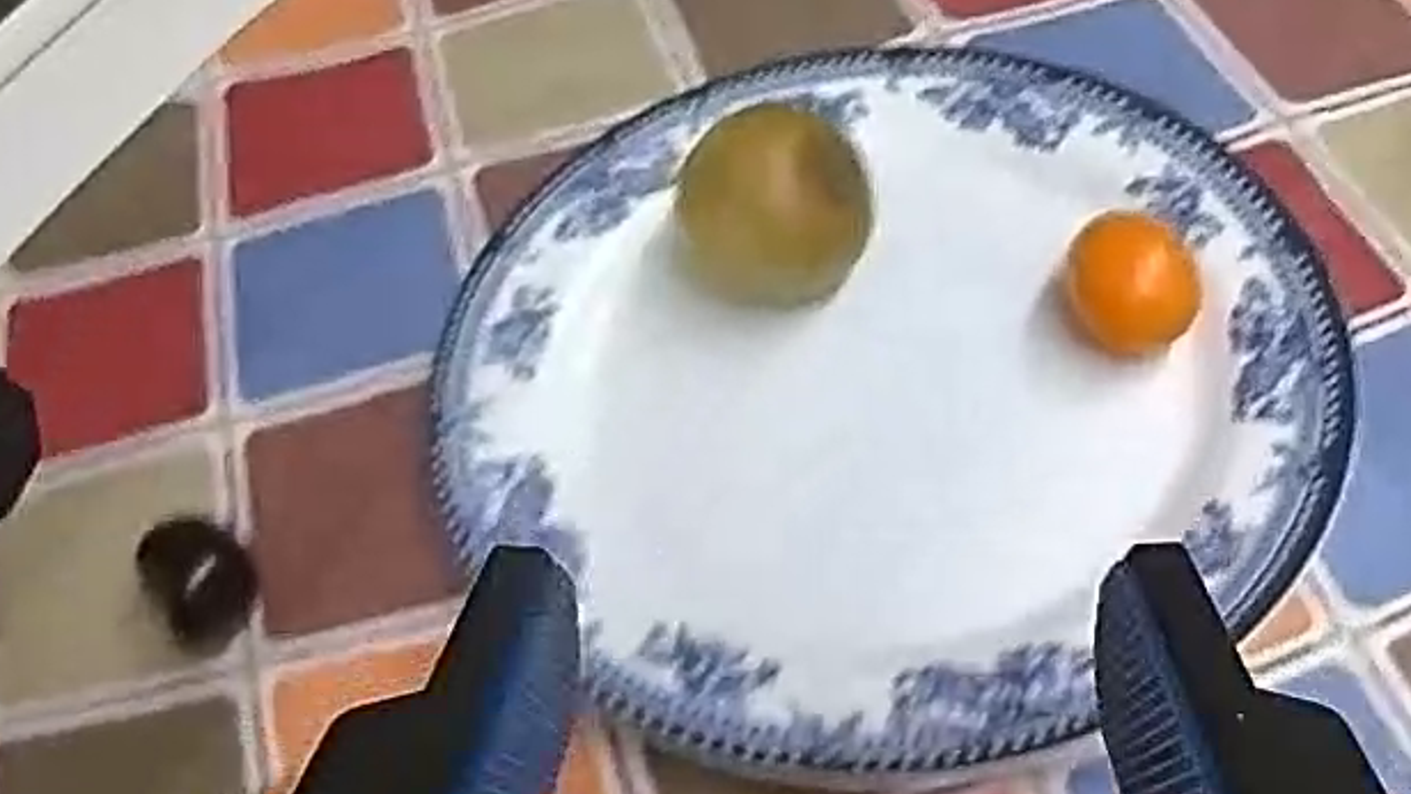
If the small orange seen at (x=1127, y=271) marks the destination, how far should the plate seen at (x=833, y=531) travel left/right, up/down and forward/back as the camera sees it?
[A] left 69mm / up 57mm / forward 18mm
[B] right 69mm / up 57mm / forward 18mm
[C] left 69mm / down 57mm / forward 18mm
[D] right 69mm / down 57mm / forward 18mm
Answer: [B]
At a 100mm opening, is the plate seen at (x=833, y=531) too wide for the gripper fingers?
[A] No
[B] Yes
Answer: [B]
